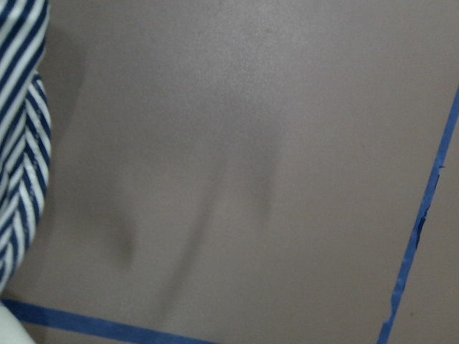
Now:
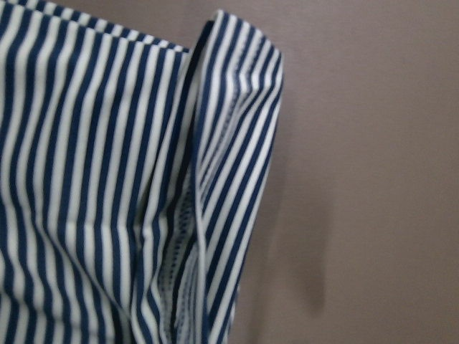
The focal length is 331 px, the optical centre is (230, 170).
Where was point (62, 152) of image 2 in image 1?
out of view
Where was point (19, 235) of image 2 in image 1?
out of view
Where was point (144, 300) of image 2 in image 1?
out of view
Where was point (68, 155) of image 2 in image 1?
out of view
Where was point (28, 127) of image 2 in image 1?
out of view
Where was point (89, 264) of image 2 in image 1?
out of view
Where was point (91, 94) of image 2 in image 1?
out of view
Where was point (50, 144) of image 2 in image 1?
out of view
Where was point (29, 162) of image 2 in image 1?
out of view
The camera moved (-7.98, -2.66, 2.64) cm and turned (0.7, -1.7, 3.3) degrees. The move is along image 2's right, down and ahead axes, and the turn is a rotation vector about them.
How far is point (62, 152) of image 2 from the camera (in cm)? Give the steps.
In image 1: out of view, so can't triangulate
Depth ≈ 14.1 cm
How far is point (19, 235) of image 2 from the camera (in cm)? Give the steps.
In image 1: out of view, so can't triangulate
Depth ≈ 14.2 cm
